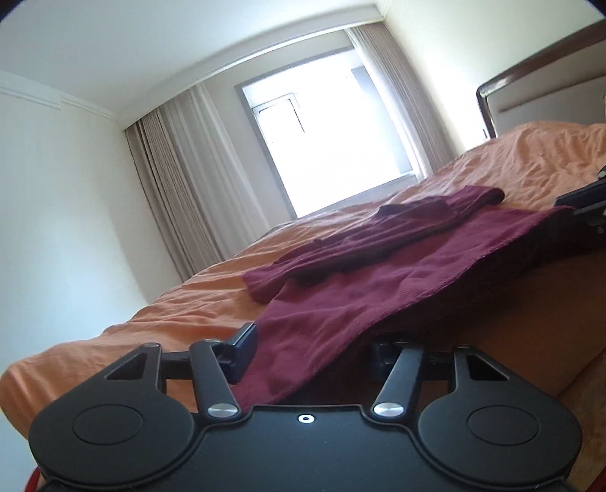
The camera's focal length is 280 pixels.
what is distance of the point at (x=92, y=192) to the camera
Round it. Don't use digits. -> six feet
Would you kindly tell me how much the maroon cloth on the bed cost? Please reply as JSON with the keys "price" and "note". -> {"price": null, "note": "The price can't be told from the photo."}
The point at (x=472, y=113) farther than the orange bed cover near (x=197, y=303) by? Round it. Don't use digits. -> five feet
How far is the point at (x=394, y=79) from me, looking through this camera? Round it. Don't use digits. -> eight feet
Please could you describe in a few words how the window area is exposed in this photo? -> Overexposed, almost pure white
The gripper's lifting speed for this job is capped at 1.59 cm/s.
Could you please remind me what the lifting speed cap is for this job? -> 1.59 cm/s
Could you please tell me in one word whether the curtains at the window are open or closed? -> Open
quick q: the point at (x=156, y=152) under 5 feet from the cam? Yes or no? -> no
